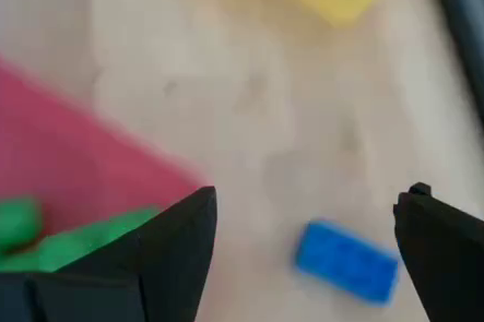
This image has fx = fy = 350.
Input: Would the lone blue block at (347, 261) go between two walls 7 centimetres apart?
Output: Yep.
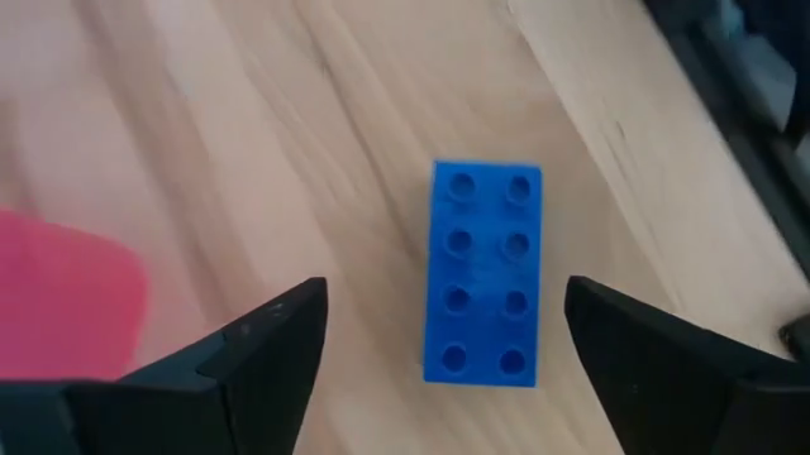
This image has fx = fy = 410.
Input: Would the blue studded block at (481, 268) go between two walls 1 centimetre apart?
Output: Nope.
